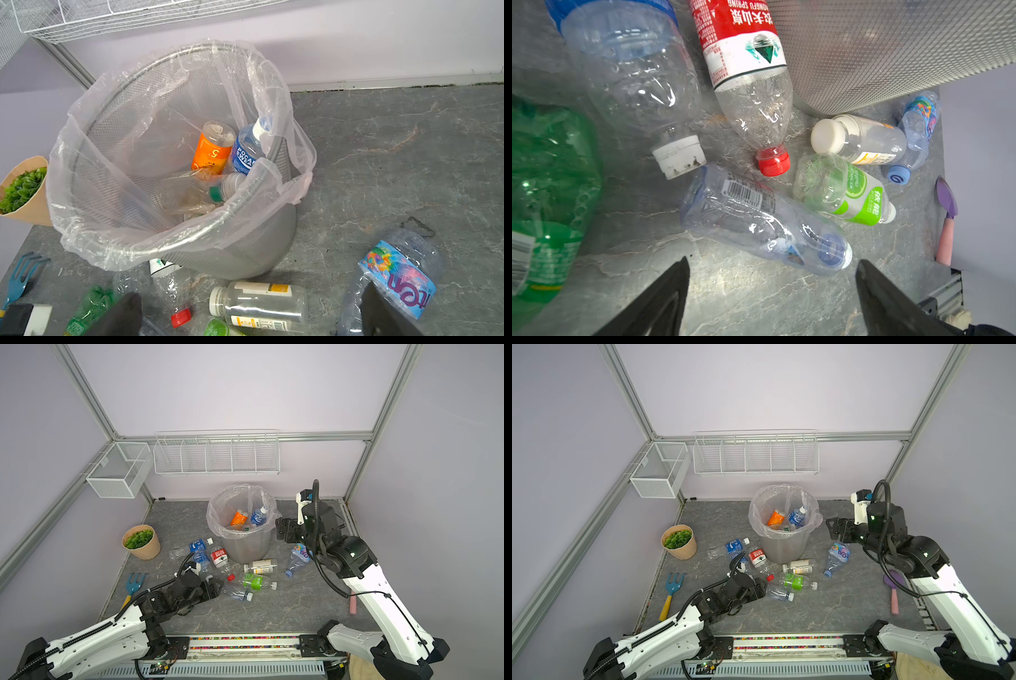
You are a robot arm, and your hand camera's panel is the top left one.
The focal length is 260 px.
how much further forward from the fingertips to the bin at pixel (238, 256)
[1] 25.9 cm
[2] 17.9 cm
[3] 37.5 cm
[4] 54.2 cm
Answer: [2] 17.9 cm
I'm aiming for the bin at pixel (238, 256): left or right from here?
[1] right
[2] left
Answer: [2] left
